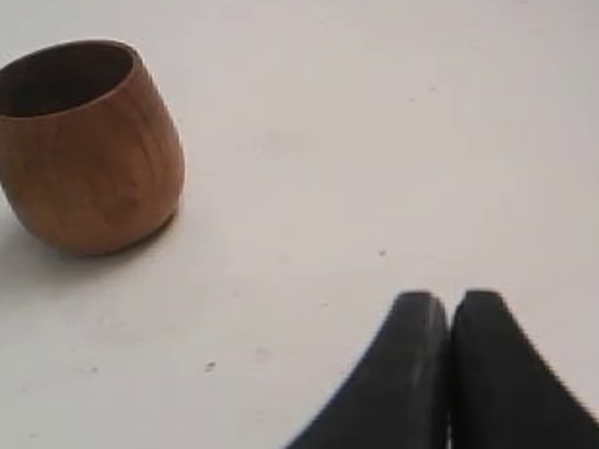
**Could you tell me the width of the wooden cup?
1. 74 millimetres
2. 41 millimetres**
1

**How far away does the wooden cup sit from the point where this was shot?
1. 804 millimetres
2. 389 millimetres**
2

